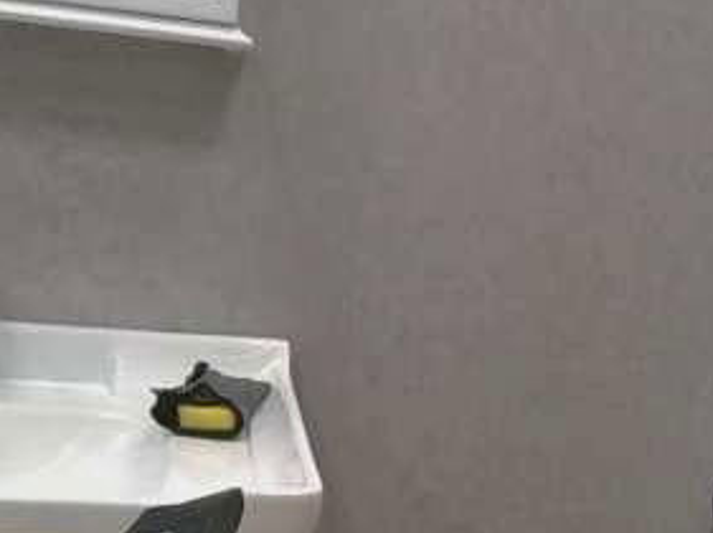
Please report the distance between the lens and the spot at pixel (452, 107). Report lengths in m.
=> 1.27 meters
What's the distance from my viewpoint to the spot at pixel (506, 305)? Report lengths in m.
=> 1.33 meters
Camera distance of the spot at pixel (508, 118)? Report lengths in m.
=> 1.29 meters
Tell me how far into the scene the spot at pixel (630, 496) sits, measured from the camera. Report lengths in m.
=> 1.41 meters
